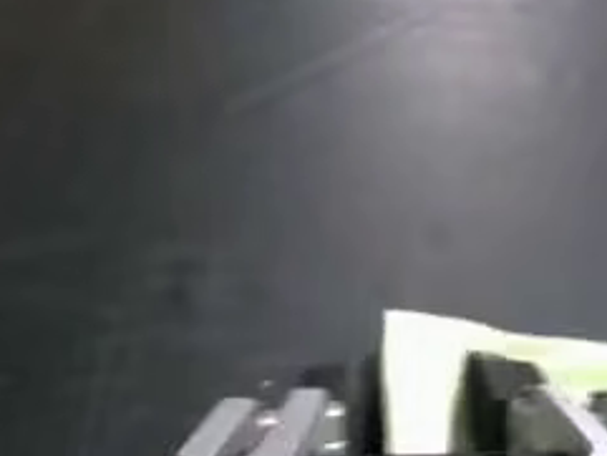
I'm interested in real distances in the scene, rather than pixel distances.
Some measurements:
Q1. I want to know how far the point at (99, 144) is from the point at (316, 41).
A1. It comes to 13.1 centimeters.

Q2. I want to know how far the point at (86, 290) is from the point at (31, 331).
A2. It comes to 2.1 centimeters.

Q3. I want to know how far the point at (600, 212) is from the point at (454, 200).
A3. It comes to 5.4 centimeters.

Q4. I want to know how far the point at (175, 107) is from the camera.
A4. Its depth is about 35.5 centimeters.

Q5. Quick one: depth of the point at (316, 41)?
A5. Roughly 40.9 centimeters from the viewpoint.

